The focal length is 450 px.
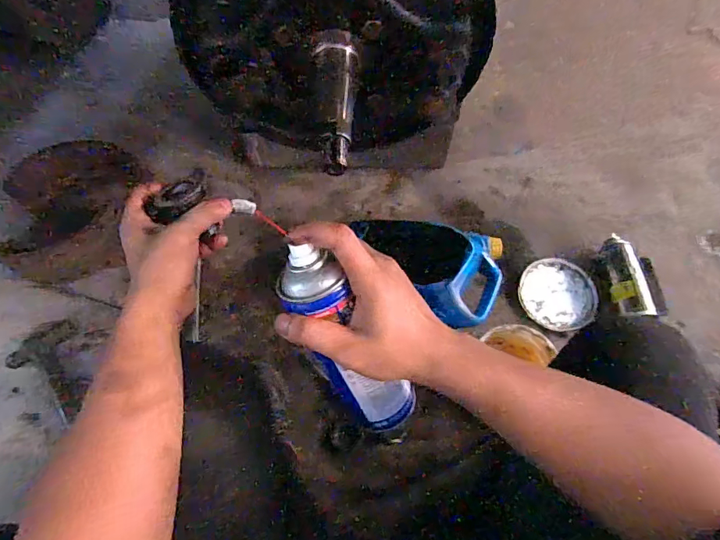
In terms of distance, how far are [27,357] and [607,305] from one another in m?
1.126

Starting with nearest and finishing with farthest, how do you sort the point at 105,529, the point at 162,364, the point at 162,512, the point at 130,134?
the point at 105,529
the point at 162,512
the point at 162,364
the point at 130,134

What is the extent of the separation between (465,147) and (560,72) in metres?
0.370

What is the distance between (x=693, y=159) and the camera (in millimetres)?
906

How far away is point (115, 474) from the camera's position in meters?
0.308

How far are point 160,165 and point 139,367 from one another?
33.46 inches

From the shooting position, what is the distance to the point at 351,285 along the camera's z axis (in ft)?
1.075

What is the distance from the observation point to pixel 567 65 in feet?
3.816

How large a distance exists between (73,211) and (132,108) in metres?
0.279

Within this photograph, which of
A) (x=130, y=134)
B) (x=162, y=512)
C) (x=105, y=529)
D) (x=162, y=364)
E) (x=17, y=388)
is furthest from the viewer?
(x=130, y=134)

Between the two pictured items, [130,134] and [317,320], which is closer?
[317,320]

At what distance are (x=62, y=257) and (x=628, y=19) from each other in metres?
1.616

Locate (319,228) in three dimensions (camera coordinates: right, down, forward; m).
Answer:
(-0.029, -0.029, 0.318)

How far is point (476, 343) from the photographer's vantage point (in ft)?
1.144

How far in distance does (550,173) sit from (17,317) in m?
1.185

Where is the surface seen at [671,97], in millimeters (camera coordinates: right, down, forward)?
(705, -392, 1025)

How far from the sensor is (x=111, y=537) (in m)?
0.292

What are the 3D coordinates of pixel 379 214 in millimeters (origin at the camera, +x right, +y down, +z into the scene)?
(41, -121, 980)

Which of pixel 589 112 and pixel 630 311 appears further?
pixel 589 112

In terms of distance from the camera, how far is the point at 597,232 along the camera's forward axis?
0.932 metres

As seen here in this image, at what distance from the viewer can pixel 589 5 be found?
1.409 meters

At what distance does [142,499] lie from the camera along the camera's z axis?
31.4 cm

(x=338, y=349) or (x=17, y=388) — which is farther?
(x=17, y=388)
